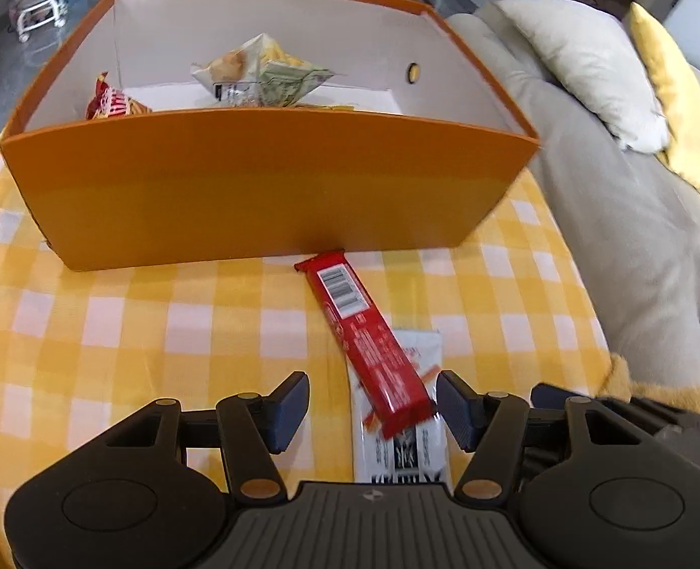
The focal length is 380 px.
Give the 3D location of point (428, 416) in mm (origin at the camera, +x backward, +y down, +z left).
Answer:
(-188, 70, -41)

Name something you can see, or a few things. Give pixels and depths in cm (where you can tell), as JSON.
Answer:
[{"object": "yellow cushion", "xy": [684, 104]}, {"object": "grey sofa", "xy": [623, 195], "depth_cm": 44.2}, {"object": "red packet", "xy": [113, 104], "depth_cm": 19.2}, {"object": "yellow checked cloth", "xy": [118, 316], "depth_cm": 19.6}, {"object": "white snack packet", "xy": [421, 351], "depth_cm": 22.8}, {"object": "pale pillow", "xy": [588, 63], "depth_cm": 50.2}]

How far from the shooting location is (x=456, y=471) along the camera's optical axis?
0.643 ft

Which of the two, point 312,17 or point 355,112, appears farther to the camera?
point 312,17

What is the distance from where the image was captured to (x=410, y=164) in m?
0.19

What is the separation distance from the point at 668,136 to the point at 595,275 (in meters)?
0.45

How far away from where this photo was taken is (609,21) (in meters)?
0.55

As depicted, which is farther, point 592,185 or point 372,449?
point 592,185

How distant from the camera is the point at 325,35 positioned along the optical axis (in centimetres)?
30.0

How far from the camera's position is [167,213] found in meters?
0.18

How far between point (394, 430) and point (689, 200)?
77.8 cm

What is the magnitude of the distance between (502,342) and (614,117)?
1.788 ft

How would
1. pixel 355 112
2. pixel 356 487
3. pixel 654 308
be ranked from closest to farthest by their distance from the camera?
pixel 356 487 → pixel 355 112 → pixel 654 308

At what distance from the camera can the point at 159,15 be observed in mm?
233

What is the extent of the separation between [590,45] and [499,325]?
65.1 cm

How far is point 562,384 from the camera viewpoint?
24.9 centimetres

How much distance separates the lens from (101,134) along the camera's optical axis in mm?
125

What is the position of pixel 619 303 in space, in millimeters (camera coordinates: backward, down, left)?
(-398, 24, -348)
